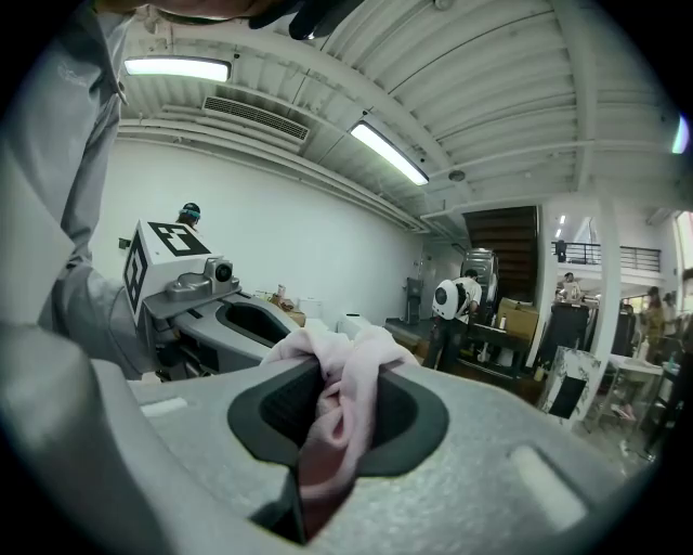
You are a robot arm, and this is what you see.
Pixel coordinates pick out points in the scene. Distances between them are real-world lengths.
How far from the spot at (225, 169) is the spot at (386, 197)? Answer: 2.79 m.
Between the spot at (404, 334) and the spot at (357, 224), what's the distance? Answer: 2.27 m.
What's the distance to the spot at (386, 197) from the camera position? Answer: 3.03 m.
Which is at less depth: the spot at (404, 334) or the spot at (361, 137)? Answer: The spot at (361, 137).
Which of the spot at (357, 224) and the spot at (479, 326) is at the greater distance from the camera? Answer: The spot at (357, 224).
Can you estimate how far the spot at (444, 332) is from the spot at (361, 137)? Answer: 2.26 m.
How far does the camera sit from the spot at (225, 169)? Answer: 1.75 m.
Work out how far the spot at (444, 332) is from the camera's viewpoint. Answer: 1.65 m.
